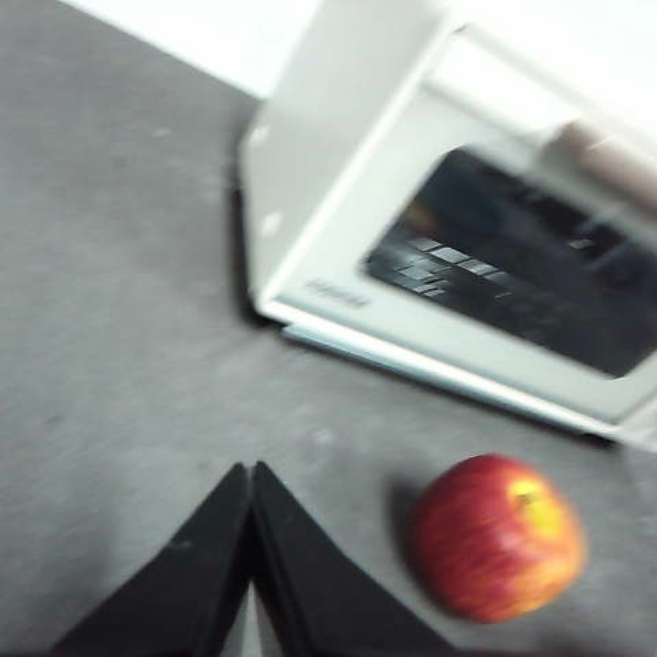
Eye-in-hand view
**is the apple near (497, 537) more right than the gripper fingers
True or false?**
true

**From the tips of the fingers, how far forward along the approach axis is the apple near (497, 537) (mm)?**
129 millimeters

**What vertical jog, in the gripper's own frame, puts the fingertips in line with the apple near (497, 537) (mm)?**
118 millimeters down

